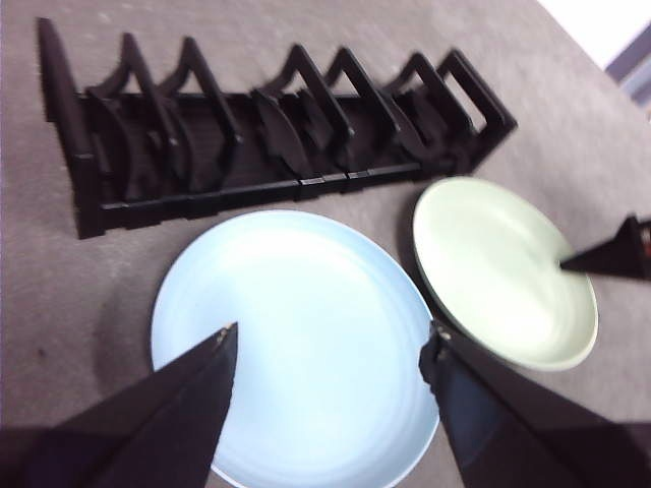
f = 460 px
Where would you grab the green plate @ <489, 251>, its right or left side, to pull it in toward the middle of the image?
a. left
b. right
a. left
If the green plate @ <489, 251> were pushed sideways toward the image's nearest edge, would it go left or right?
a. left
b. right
b. right
